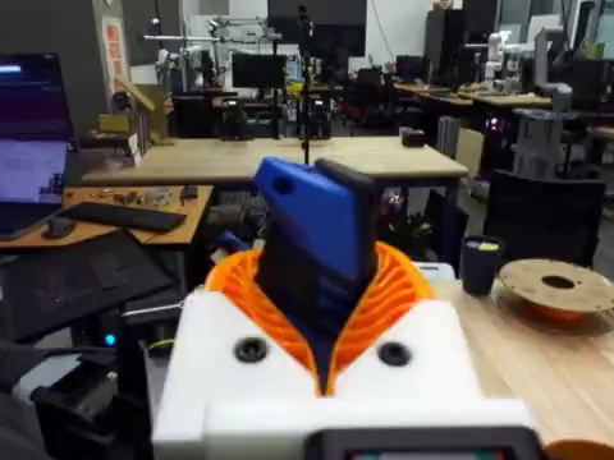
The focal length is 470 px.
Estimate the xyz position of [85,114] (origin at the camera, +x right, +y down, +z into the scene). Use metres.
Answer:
(-1.096, -0.573, 2.317)

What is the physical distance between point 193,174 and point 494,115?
2878 millimetres

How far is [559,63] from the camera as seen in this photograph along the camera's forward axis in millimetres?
3724

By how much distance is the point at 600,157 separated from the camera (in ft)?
12.866

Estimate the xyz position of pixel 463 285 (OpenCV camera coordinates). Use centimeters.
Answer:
(30.9, 11.0, 92.2)

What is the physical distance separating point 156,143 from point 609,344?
196.6 centimetres

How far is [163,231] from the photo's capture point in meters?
1.203

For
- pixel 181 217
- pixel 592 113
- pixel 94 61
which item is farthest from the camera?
pixel 592 113

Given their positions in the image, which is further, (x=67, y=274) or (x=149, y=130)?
(x=149, y=130)

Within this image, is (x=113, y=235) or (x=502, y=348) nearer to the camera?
(x=502, y=348)

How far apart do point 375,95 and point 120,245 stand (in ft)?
13.039

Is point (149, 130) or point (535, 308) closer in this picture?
point (535, 308)

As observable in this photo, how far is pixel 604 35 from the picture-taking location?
194.45 inches

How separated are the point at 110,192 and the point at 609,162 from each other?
166.98 inches

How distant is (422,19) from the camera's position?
17.471 feet

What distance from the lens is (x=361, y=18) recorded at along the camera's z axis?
488.8 centimetres

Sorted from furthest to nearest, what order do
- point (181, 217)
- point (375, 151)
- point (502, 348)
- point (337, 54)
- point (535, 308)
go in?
point (337, 54) > point (375, 151) > point (181, 217) > point (535, 308) > point (502, 348)

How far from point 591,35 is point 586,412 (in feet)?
18.297

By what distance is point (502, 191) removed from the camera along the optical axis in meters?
1.453

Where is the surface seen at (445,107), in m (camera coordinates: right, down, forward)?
(1.221, -1.077, 4.092)

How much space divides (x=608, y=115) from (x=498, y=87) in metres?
0.879

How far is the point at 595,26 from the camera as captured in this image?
16.112 ft

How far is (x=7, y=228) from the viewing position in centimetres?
119.9
